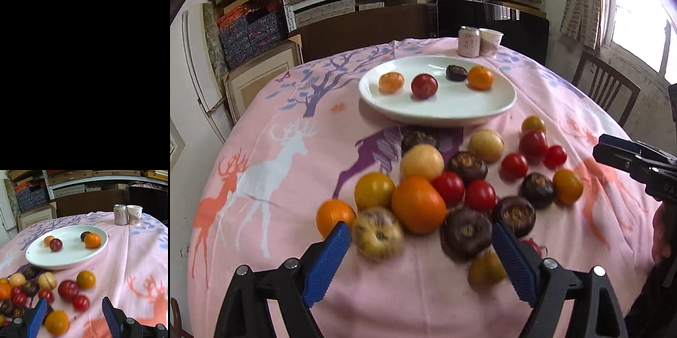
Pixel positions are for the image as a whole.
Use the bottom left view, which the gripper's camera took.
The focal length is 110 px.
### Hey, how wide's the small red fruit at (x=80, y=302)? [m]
0.030

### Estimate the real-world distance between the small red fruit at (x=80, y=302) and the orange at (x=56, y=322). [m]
0.051

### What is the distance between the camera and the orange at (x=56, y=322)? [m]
0.146

